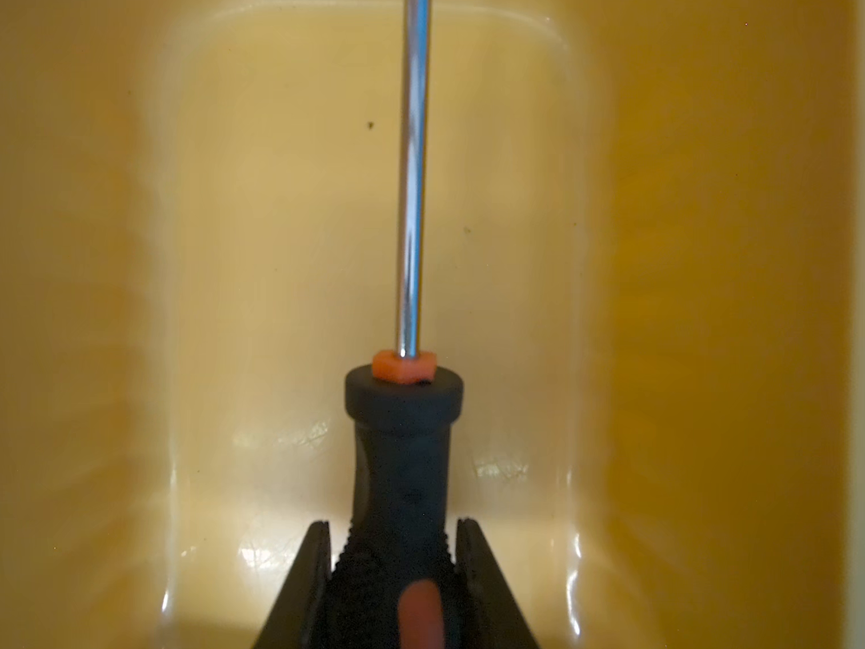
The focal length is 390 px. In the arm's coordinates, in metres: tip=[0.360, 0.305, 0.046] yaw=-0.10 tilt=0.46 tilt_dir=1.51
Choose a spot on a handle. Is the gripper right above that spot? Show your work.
Handle: pixel (382, 607)
Going straight down, the gripper lands at: (403, 542)
Gap right in the picture: about -0.004 m
Gap up in the picture: about -0.003 m
Picture right, in the arm's axes = (cos(yaw), sin(yaw)) = (cos(-0.10), sin(-0.10)) = (0.995, -0.100)
Picture up, in the arm's axes = (-sin(yaw), cos(yaw)) = (0.100, 0.995)
Move = gap right * picture right + gap up * picture up = -0.004 * (0.995, -0.100) + (-0.003) * (0.100, 0.995) = (-0.004, -0.003) m
Target = tip + move = (0.360, 0.305) + (-0.004, -0.003) = (0.356, 0.302) m
Distance to move = sqrt((-0.004)^2 + (-0.003)^2) = 0.005 m
Lined up (within 0.02 m)? 0.005 < 0.02, so yes
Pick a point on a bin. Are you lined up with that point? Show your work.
Bin: pixel (135, 155)
Going straight down, the gripper lands at: (403, 542)
Gap right in the picture: about -0.078 m
Gap up in the picture: about 0.096 m
Picture right, in the arm's axes = (cos(yaw), sin(yaw)) = (cos(-0.10), sin(-0.10)) = (0.995, -0.100)
Picture up, in the arm's axes = (-sin(yaw), cos(yaw)) = (0.100, 0.995)
Move = gap right * picture right + gap up * picture up = -0.078 * (0.995, -0.100) + 0.096 * (0.100, 0.995) = (-0.068, 0.103) m
Target = tip + move = (0.360, 0.305) + (-0.068, 0.103) = (0.292, 0.408) m
Distance to move = sqrt((-0.068)^2 + 0.103^2) = 0.123 m
Lined up (within 0.02 m)? 0.123 >= 0.02, so no
